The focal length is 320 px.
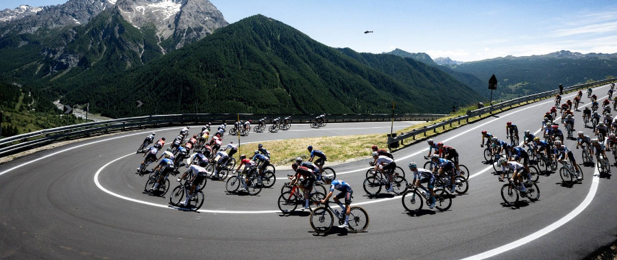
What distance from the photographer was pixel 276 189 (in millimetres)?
15094

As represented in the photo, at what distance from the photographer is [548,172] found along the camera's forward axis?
1570cm

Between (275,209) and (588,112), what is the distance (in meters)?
27.7

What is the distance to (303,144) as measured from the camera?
26.9 meters

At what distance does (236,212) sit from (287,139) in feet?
59.3

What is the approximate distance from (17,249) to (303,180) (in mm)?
8305

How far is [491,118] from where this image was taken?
31.5 meters

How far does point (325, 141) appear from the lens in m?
27.6

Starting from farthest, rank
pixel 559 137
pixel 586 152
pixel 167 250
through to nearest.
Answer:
pixel 559 137 → pixel 586 152 → pixel 167 250

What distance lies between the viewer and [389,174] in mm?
13742

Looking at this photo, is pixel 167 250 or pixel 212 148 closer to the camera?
pixel 167 250

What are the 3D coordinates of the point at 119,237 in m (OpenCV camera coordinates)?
(-5.53, 3.14, 9.40)

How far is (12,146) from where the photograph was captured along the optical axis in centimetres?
2072

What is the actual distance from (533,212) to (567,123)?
16.6 m

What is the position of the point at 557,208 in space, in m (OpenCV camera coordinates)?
(8.75, 2.76, 11.31)

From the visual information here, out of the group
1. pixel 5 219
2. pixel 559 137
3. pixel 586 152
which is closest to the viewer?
pixel 5 219

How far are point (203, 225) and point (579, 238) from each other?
1111 centimetres

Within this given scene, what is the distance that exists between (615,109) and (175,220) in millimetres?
40863

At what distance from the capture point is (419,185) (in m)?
11.2

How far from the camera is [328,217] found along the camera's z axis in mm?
9836

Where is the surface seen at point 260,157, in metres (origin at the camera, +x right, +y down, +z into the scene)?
(-2.20, 1.23, 14.63)

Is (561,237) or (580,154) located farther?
(580,154)

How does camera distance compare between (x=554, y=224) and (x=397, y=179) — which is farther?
(x=397, y=179)
